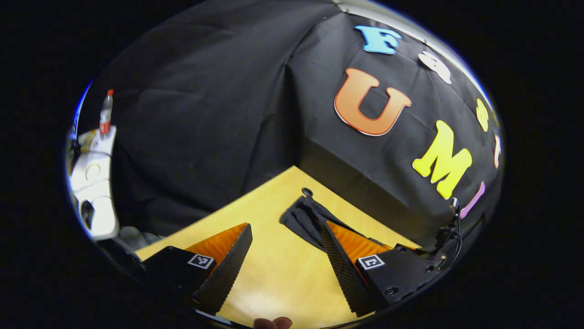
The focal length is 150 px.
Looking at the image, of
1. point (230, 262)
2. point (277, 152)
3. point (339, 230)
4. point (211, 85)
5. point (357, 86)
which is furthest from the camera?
point (277, 152)

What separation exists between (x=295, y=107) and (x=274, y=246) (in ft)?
2.181

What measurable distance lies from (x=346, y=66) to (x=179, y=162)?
971 millimetres

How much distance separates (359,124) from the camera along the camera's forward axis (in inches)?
22.48

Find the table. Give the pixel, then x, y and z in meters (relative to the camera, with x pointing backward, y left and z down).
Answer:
(273, 274), at (-0.301, 0.047, 0.336)

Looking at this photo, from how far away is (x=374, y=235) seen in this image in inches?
22.11

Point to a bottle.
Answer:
[106, 111]

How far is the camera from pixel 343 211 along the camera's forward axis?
63.1 centimetres

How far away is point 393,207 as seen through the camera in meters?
0.586

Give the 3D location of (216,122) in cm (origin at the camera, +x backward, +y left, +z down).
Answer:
(-57.1, 33.4, -23.1)

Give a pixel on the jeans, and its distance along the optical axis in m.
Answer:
(303,218), 0.475 m

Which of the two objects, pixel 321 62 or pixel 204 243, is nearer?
pixel 204 243

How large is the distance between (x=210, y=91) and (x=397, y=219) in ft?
3.705

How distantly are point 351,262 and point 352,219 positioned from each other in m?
0.625

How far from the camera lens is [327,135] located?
641 mm

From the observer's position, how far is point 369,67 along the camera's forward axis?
0.471m

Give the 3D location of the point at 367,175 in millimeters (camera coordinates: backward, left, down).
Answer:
(-610, -351, 43)

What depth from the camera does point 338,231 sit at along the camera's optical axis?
0.120 metres

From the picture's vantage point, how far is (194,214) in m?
0.757

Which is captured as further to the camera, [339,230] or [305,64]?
[305,64]

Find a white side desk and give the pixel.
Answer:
(93, 183)
